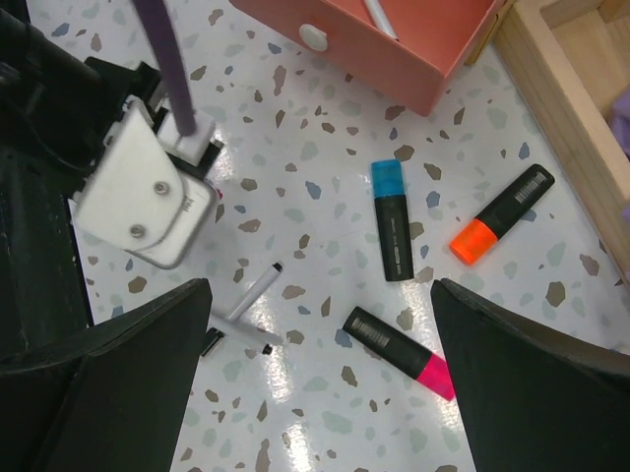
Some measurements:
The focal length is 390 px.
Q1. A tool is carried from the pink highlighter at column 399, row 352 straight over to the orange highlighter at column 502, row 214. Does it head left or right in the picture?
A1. right

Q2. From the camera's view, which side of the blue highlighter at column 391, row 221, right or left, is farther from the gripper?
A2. right

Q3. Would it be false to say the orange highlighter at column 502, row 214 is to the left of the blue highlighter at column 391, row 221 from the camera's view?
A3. yes

